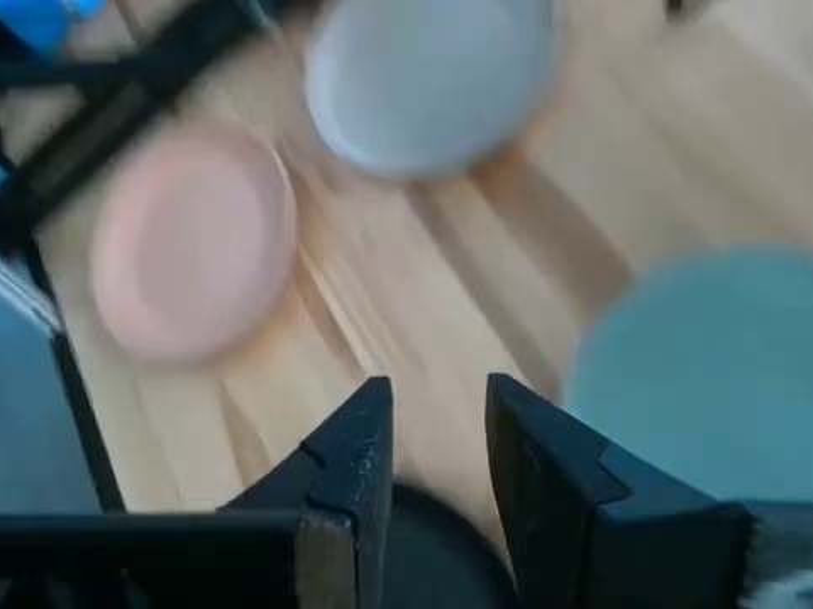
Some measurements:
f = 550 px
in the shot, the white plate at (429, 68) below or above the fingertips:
above
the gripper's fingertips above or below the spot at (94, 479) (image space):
above
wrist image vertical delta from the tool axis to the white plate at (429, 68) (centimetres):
7.8 up
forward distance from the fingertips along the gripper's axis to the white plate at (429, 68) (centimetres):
34.7
